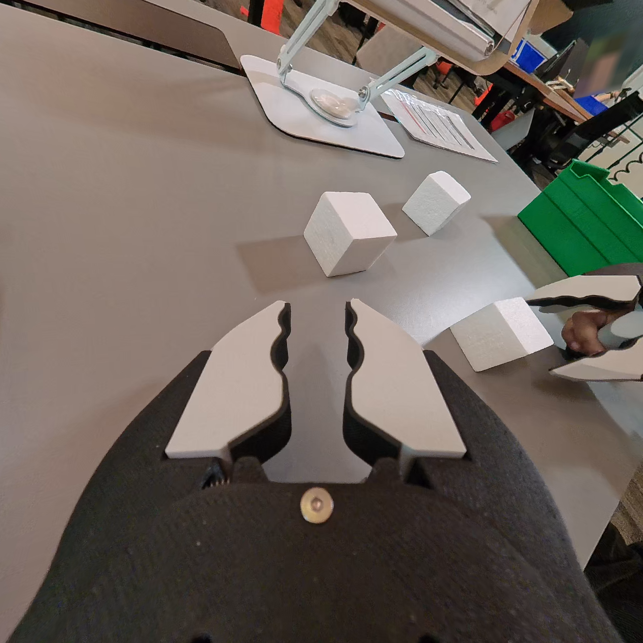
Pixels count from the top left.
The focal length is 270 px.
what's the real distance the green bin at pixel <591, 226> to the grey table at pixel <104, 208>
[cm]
about 61 cm
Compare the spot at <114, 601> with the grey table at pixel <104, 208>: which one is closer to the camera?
the spot at <114, 601>
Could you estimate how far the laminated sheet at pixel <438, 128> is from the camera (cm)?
about 56 cm
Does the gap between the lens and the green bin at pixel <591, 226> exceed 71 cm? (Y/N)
N
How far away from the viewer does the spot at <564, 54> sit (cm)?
about 290 cm
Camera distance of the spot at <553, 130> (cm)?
about 256 cm
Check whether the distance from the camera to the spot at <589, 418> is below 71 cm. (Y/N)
Y
